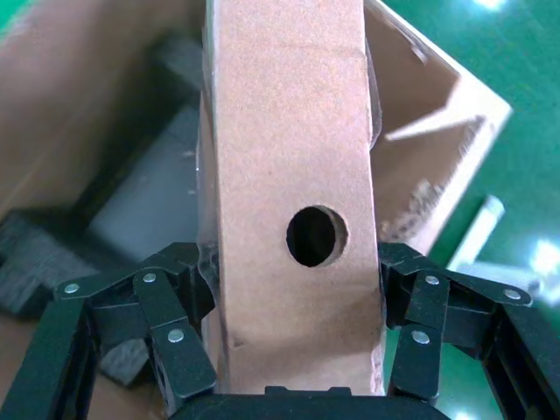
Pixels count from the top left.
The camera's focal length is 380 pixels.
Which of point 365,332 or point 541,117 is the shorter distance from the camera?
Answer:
point 365,332
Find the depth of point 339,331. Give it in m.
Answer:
0.117
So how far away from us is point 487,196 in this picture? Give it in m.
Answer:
0.523
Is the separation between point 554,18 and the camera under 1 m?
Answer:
Yes.
